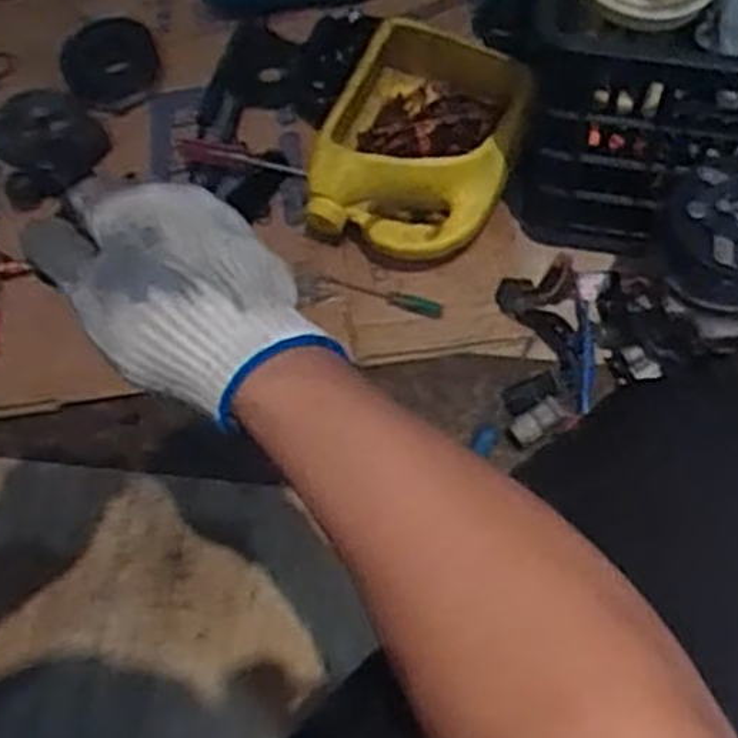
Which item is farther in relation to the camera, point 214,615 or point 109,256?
point 214,615

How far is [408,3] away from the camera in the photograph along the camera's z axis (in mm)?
1059

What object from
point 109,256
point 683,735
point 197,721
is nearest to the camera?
point 683,735

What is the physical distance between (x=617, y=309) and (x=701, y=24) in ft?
0.897

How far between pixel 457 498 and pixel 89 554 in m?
0.596

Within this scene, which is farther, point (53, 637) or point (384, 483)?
point (53, 637)

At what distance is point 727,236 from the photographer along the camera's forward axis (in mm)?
725

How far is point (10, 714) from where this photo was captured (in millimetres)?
800

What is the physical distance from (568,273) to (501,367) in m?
0.118

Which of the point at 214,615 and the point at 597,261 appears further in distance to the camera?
the point at 597,261

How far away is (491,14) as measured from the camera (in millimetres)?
1057

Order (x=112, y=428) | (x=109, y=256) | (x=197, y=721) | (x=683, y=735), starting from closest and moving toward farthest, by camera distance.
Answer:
(x=683, y=735), (x=109, y=256), (x=197, y=721), (x=112, y=428)

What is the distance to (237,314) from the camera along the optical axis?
15.12 inches

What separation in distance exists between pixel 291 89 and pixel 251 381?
0.702m

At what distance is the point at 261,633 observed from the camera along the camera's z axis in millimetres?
828

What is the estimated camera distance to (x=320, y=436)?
1.185ft

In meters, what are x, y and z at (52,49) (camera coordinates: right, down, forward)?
(-0.329, -0.333, 1.029)

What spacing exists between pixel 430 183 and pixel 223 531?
36.6 centimetres

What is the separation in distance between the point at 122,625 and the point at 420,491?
56.3 centimetres

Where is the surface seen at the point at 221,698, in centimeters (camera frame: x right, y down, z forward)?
(-12.0, 27.2, 80.9)

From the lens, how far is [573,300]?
0.927 m

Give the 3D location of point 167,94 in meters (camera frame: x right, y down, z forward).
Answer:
(-0.209, -0.285, 1.023)

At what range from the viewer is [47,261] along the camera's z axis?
16.48 inches
